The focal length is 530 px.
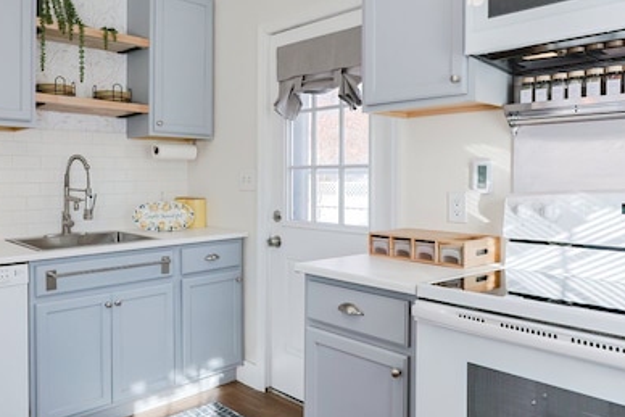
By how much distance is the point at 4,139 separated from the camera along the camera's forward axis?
2770 millimetres

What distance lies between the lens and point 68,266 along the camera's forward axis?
2.46 meters

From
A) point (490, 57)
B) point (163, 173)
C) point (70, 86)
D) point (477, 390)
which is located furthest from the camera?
point (163, 173)

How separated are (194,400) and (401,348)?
5.64ft

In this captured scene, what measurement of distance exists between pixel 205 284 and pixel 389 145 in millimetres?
1352

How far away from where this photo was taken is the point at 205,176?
3.58 metres

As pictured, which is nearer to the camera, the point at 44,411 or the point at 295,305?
the point at 44,411

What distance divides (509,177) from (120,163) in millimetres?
2328

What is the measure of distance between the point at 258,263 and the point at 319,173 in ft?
2.27

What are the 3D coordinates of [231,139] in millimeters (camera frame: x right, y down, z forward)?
(-534, -450, 3373)

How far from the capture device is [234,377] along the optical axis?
3357 mm

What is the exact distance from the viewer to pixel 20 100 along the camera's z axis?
8.31ft

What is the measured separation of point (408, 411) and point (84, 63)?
8.82ft

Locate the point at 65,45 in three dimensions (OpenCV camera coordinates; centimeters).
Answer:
(-151, -100, 303)

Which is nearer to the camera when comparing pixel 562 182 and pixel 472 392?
pixel 472 392

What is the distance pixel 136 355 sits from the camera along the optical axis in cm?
277

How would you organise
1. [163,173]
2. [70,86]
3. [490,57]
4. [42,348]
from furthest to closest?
[163,173] > [70,86] > [42,348] > [490,57]

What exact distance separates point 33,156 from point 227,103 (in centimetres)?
125

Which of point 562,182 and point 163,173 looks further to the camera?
point 163,173

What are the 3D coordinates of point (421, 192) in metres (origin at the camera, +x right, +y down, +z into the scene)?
(0.47, -0.08, 2.47)

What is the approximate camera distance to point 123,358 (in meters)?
2.72

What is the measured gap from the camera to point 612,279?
183 cm

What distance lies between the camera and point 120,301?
2686 millimetres
